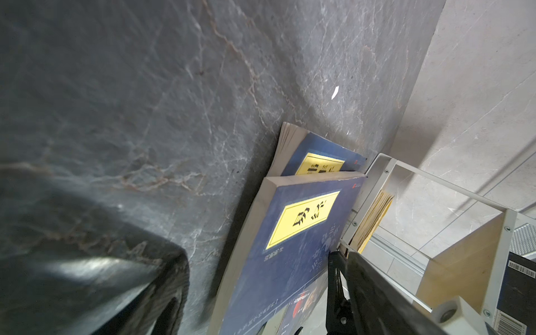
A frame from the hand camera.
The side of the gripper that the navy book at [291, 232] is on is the right.
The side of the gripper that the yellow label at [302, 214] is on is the right.
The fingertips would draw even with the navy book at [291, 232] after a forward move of 33 mm.
